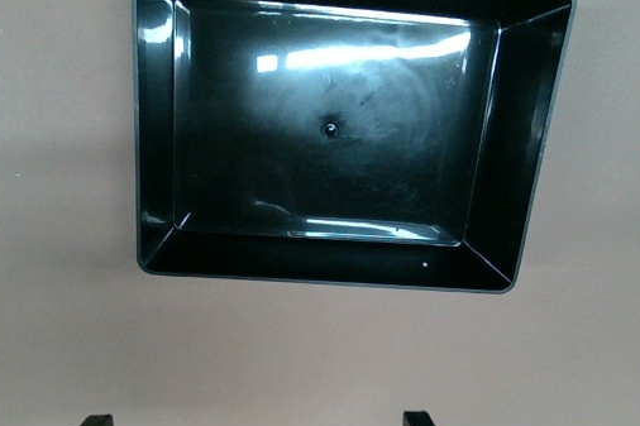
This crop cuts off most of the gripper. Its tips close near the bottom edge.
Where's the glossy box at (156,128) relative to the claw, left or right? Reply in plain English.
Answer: left
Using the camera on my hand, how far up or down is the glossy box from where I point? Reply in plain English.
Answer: The glossy box is 12.8 centimetres up.
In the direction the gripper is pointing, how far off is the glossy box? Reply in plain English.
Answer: 27.5 centimetres or so.
